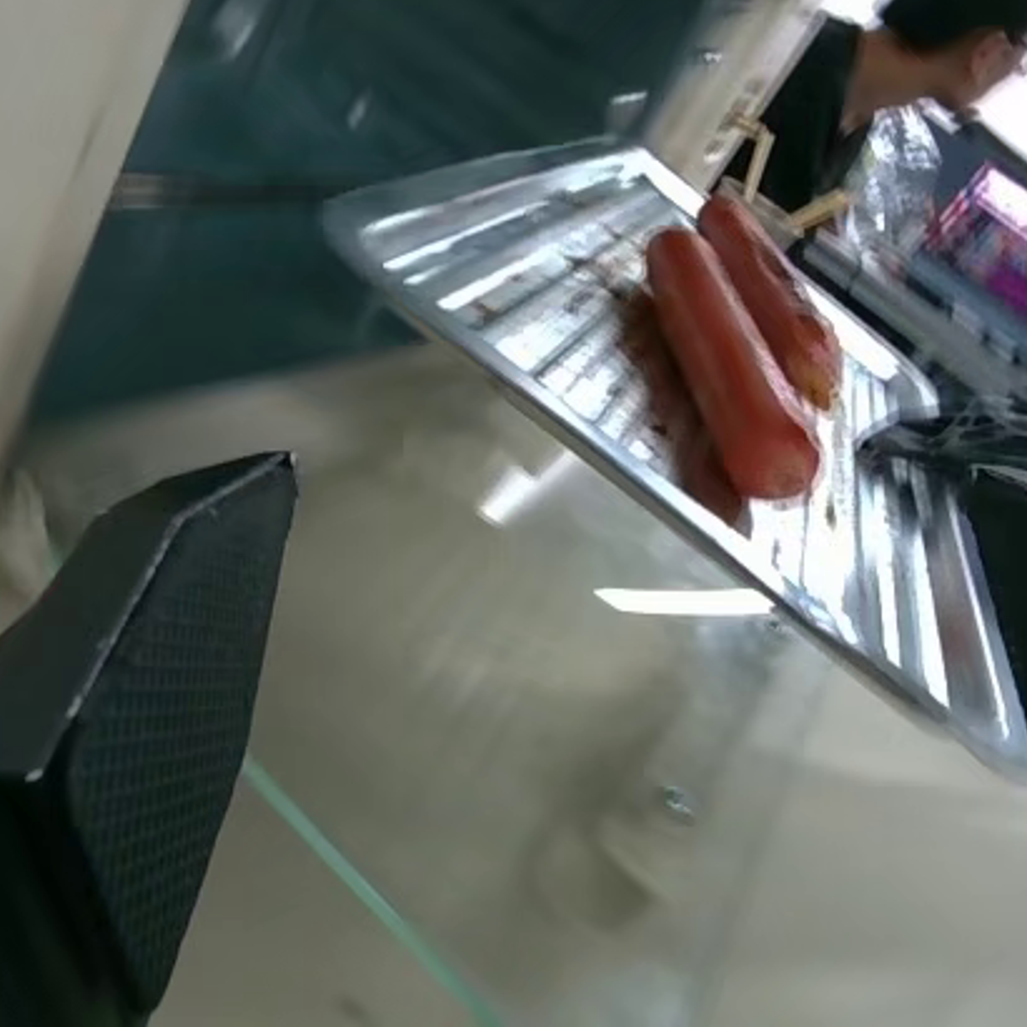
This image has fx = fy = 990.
width (the sausage @ (755, 419)):
2 cm
farther from lens, the sausage @ (755, 419) or the tray:
the tray
3D dist the tray @ (509, 256) to the sausage @ (755, 419):
8 cm
